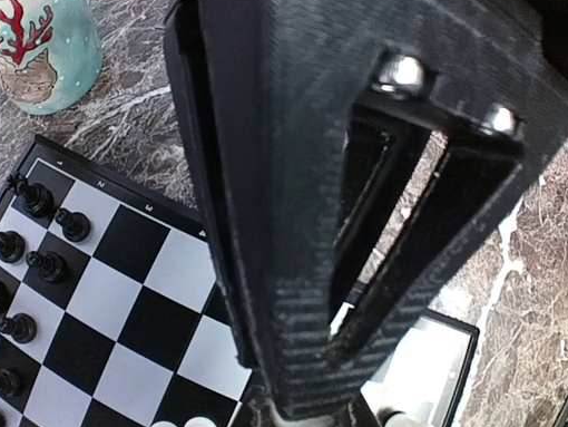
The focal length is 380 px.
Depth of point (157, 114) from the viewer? The estimated depth of point (157, 114) from the camera is 22.6 centimetres.
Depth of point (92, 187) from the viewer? The estimated depth of point (92, 187) from the camera is 18.9 centimetres.
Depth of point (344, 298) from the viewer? The estimated depth of point (344, 298) from the camera is 8.0 centimetres.
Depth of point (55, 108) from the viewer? The estimated depth of point (55, 108) from the camera is 21.3 centimetres.
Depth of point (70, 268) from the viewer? The estimated depth of point (70, 268) from the camera is 17.5 centimetres.
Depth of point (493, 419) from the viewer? The estimated depth of point (493, 419) from the camera is 18.5 centimetres.
